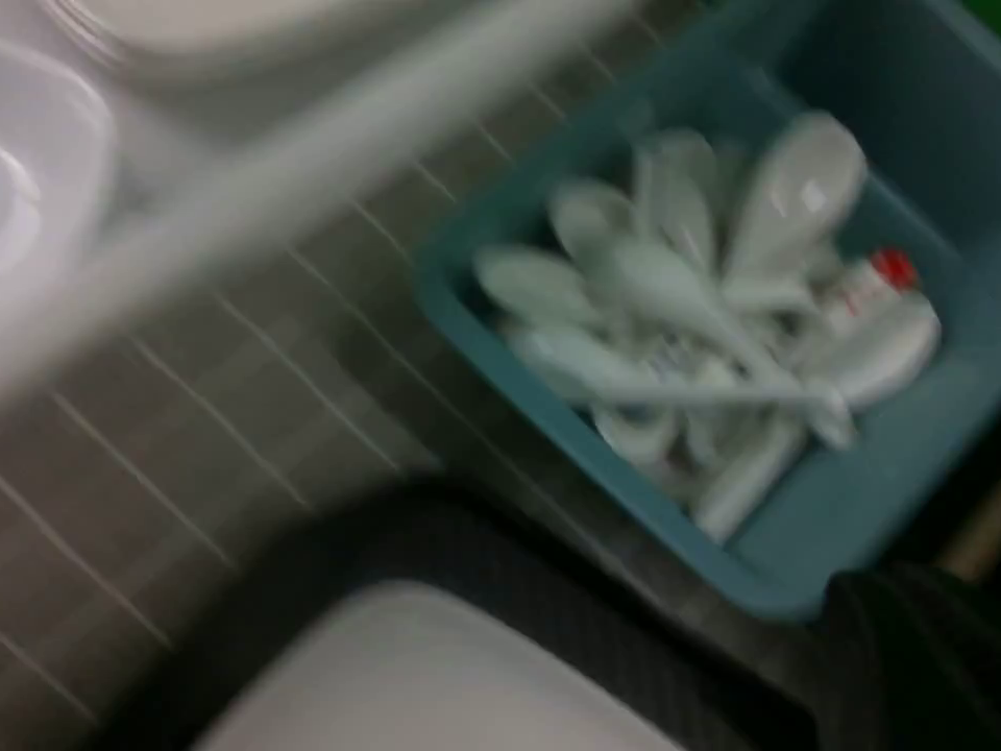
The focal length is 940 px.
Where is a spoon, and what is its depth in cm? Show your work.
Pixel: (808, 180)
Endpoints: (740, 273), (847, 131)
Size in pixels = sqrt((847 - 740)**2 + (273 - 131)**2) = 178 px
Physical size ~ 8.2 cm
Distance from the camera = focal length * physical size / size in pixels = 940 * 8.2 / 178 = 43.3 cm
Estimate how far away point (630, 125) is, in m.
0.413
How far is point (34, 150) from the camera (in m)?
0.338
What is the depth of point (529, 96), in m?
0.487
